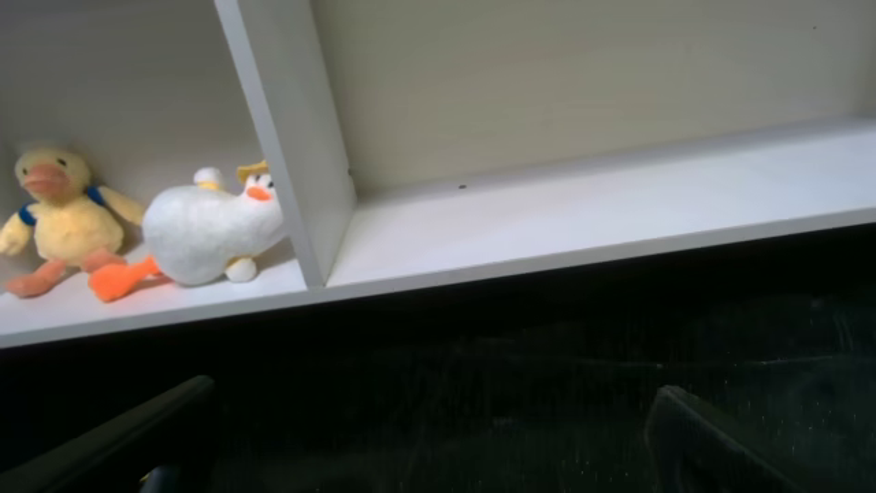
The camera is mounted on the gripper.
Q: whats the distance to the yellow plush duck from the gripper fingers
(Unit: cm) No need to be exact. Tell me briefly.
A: roughly 43 centimeters
